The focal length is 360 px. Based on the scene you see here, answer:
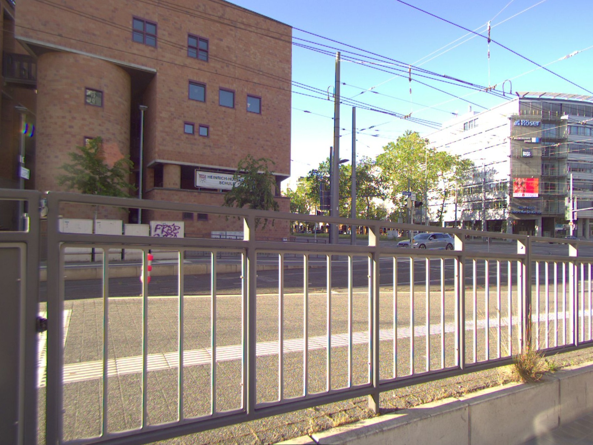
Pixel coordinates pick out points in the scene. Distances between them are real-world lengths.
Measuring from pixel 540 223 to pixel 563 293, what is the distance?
74.2 meters

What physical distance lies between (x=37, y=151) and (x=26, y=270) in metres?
20.8

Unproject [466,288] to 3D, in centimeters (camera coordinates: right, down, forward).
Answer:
(340, 127, 722)

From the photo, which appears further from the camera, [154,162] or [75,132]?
[154,162]

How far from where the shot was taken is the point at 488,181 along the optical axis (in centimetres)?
7028

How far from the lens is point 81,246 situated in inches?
477

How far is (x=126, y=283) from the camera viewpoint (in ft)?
28.6

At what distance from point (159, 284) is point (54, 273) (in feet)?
10.1

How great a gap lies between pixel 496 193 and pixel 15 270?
73.9 metres

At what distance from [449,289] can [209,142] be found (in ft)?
87.7

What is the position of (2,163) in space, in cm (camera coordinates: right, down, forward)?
(-2703, -517, 3420)

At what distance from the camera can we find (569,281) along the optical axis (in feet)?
9.70

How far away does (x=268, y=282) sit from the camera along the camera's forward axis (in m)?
9.22

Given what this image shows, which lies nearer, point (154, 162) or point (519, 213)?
point (154, 162)

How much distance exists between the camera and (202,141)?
1189 inches

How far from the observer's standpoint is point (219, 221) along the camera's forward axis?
3093 centimetres

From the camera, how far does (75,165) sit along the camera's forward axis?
67.8 feet

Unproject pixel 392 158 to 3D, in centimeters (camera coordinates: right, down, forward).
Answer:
(1796, -1151, 6781)

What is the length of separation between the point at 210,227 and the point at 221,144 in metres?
6.82

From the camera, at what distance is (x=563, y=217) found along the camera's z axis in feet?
221

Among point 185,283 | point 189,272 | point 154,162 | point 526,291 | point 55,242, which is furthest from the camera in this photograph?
point 154,162

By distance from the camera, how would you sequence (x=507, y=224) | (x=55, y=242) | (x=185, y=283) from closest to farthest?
(x=185, y=283)
(x=55, y=242)
(x=507, y=224)

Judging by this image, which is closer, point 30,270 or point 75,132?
point 30,270
